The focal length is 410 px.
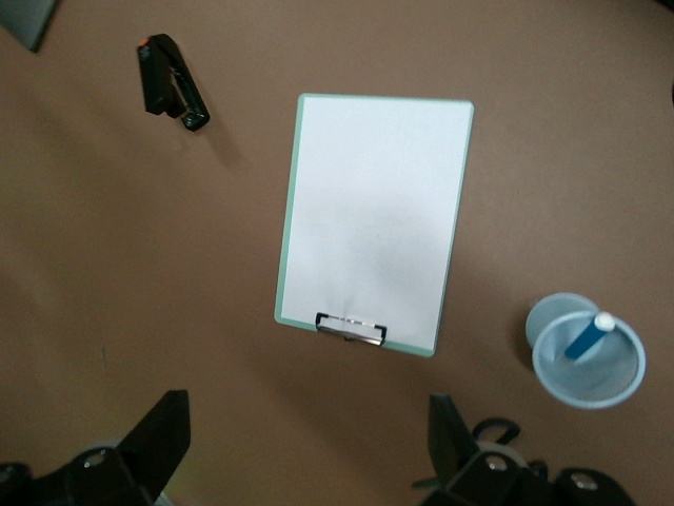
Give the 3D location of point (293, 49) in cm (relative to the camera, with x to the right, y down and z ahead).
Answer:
(-6.1, -27.2, 53.6)

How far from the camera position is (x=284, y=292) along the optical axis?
0.56 metres

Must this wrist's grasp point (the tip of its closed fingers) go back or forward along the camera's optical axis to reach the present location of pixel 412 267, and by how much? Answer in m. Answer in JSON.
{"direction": "forward", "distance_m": 0.341}

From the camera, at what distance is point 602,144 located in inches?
17.14

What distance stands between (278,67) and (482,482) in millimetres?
553

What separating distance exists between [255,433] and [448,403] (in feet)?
1.73

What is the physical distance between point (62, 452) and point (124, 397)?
0.618ft

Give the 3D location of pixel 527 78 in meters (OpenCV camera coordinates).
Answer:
(0.210, -0.198, 0.454)

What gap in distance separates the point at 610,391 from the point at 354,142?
0.38 m

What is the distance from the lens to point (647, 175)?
425mm

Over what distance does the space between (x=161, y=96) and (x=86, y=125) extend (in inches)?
9.47

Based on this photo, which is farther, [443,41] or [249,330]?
[249,330]

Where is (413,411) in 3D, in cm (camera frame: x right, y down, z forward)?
(9.4, 20.0, 52.0)

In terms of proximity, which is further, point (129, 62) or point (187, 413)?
point (129, 62)

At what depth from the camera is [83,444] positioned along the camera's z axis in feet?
2.30

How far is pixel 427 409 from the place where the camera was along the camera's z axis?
0.51 m

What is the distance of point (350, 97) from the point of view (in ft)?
1.69

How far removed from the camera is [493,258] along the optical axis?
477 millimetres

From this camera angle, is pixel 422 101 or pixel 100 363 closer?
pixel 422 101

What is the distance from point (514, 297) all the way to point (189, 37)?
566 millimetres

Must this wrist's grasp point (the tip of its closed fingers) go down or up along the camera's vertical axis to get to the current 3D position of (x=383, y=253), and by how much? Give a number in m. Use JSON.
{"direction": "up", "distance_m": 0.061}

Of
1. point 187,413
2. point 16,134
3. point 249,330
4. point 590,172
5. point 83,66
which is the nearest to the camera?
point 187,413

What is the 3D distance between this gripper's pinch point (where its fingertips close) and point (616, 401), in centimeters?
33.4

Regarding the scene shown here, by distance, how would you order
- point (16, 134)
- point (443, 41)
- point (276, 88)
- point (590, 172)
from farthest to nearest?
1. point (16, 134)
2. point (276, 88)
3. point (443, 41)
4. point (590, 172)

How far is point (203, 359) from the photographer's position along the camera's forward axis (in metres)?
0.61

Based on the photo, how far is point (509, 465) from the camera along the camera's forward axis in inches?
4.06

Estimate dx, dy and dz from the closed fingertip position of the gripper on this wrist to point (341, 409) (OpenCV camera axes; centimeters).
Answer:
(1.4, 14.9, 38.6)
